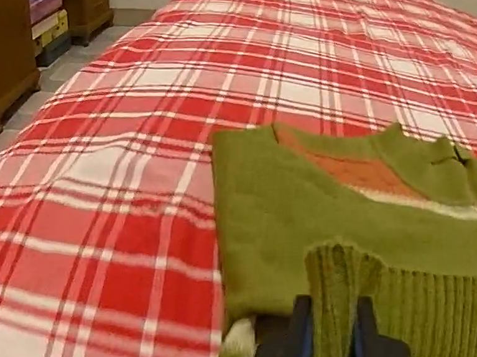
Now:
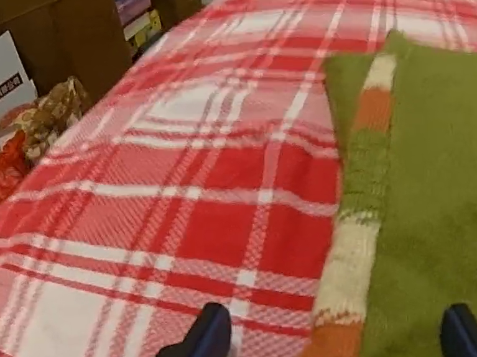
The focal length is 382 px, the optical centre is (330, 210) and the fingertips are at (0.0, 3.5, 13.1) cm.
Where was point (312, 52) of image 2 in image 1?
[203, 120]
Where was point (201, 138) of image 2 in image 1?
[110, 203]
